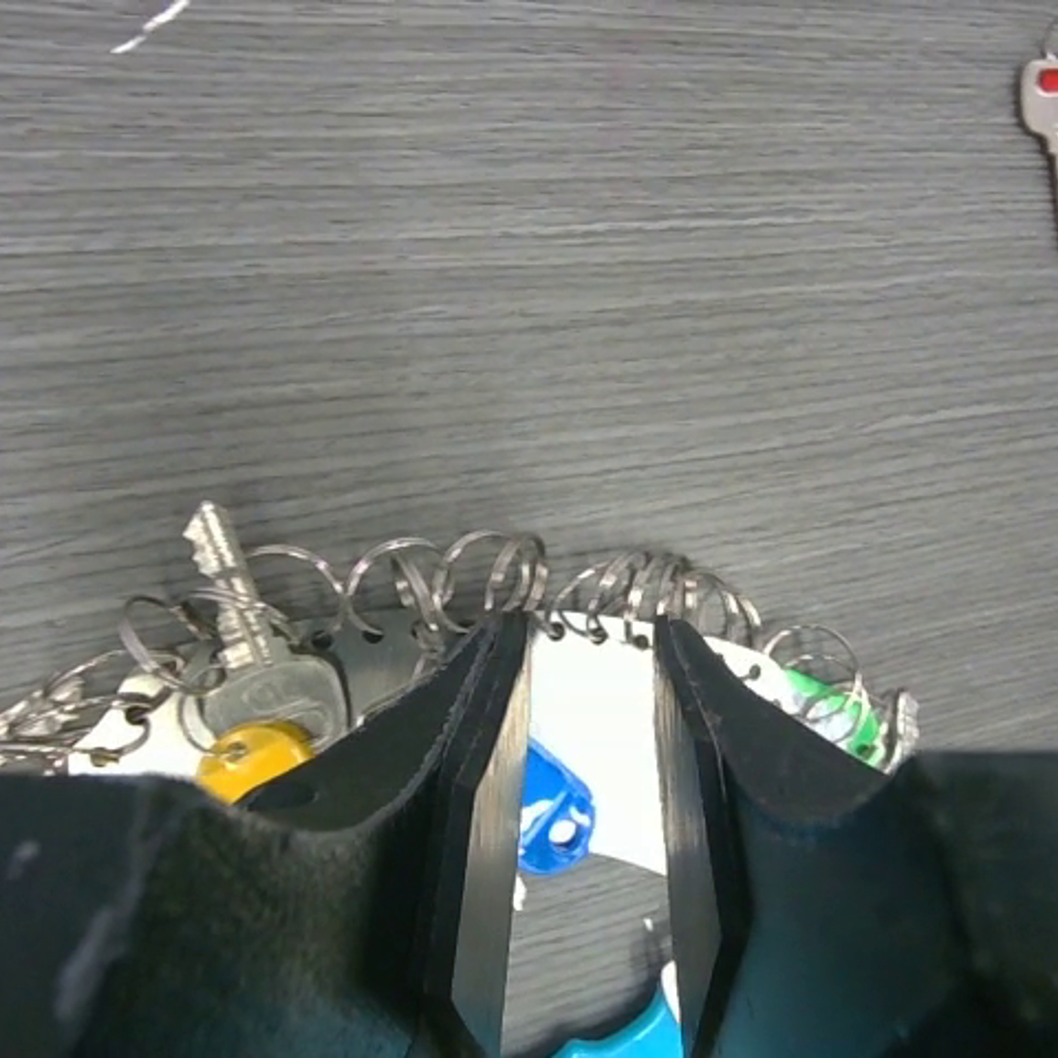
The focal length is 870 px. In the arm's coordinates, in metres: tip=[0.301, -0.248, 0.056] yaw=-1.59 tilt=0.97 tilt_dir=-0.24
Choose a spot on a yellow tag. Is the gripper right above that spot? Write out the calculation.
Yellow tag: at (250, 754)
Where the gripper would land: (533, 628)
Gap right in the picture ~ -0.056 m
Gap up in the picture ~ -0.023 m
Picture right, in the arm's axes = (cos(yaw), sin(yaw)) = (cos(-1.59), sin(-1.59)) = (-0.019, -1.000)
Picture up, in the arm's axes = (-sin(yaw), cos(yaw)) = (1.000, -0.019)
Move = gap right * picture right + gap up * picture up = -0.056 * (-0.019, -1.000) + (-0.023) * (1.000, -0.019) = (-0.022, 0.056) m
New position = tip + move = (0.301, -0.248) + (-0.022, 0.056) = (0.279, -0.192) m
Distance to move = sqrt((-0.022)**2 + 0.056**2) = 0.060 m
Lined up (within 0.02 m)? 0.060 >= 0.02, so no
